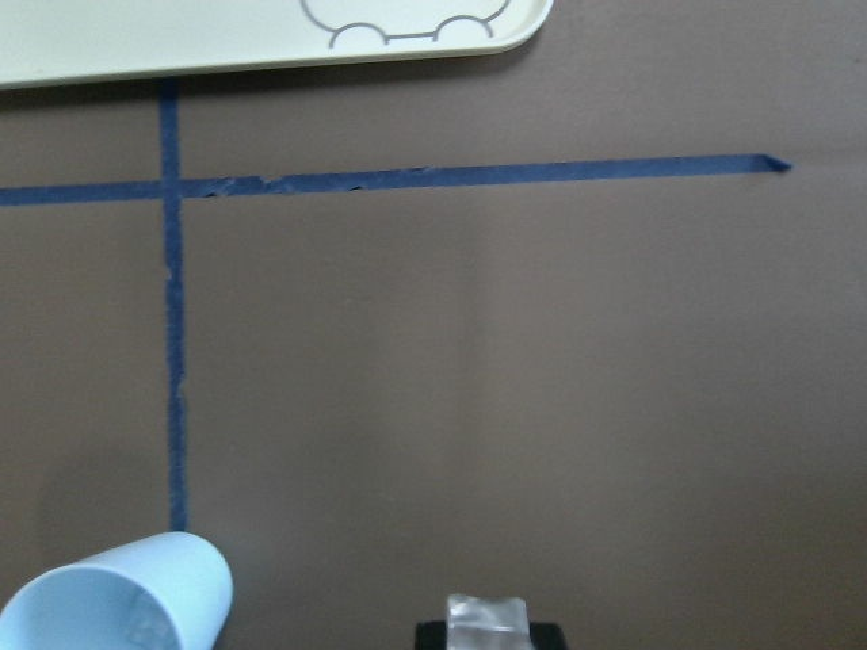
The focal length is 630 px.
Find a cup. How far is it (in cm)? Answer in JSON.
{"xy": [155, 592], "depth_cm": 23.8}
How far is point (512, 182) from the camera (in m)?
0.324
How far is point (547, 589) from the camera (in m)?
0.316
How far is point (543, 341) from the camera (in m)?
0.321
